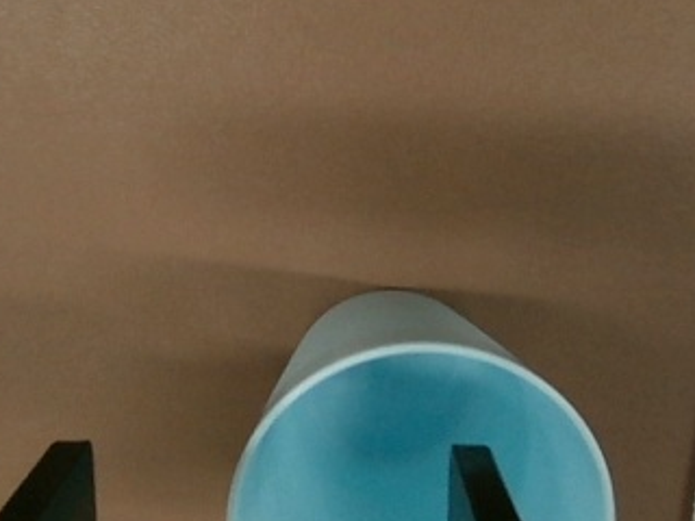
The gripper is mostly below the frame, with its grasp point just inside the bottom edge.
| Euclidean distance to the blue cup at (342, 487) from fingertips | 3 inches |
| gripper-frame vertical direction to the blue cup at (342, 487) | down |
